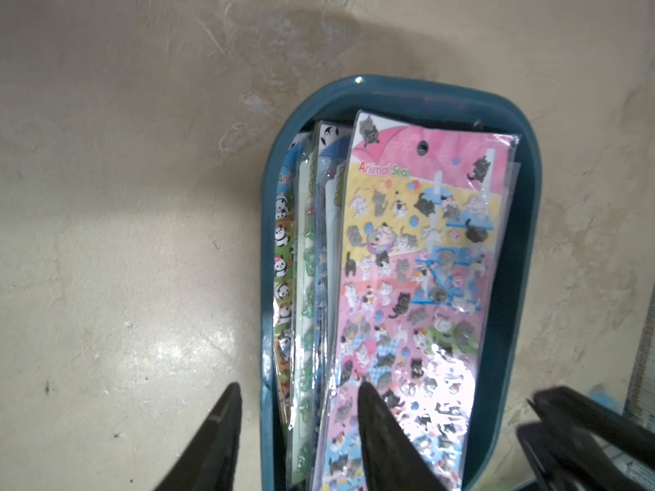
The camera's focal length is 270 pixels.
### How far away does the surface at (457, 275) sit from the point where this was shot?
Estimated at 17.4 cm.

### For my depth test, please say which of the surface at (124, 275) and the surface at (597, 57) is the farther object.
It's the surface at (597, 57).

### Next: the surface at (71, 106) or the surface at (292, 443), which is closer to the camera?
Looks like the surface at (71, 106).

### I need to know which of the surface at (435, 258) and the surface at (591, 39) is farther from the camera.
The surface at (591, 39) is more distant.

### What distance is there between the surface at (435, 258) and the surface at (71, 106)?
That's roughly 20.7 cm.

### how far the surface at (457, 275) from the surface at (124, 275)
Estimated: 19.4 cm.

